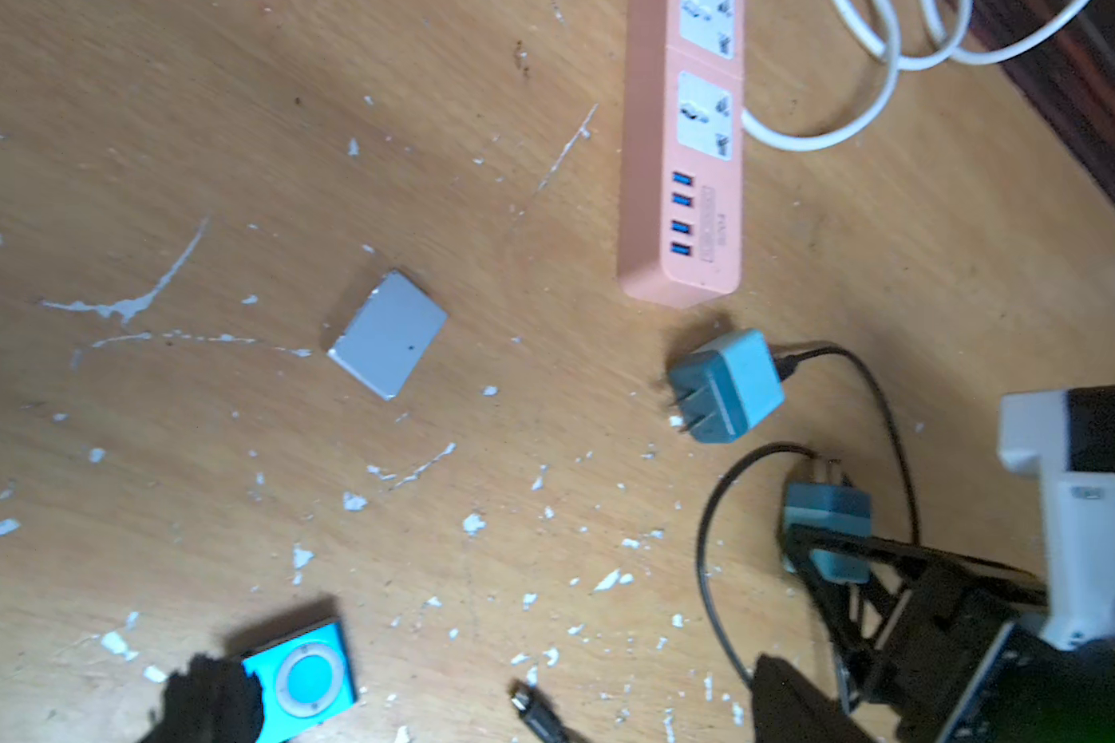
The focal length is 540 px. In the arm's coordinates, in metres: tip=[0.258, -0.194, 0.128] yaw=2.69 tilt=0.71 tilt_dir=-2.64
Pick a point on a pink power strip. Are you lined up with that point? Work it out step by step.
Pink power strip: at (680, 145)
Spot straight below the gripper: (350, 551)
Error right in the picture ≈ 0.136 m
Error up in the picture ≈ 0.164 m
Picture right, in the arm's axes = (cos(yaw), sin(yaw)) = (cos(2.69), sin(2.69)) = (-0.900, 0.436)
Picture up, in the arm's axes = (-sin(yaw), cos(yaw)) = (-0.436, -0.900)
Move = error right * picture right + error up * picture up = 0.136 * (-0.900, 0.436) + 0.164 * (-0.436, -0.900) = (-0.194, -0.088) m
Target = tip + move = (0.258, -0.194) + (-0.194, -0.088) = (0.064, -0.282) m
Distance to move = sqrt((-0.194)^2 + (-0.088)^2) = 0.213 m
Lined up (within 0.02 m)? 0.213 >= 0.02, so no
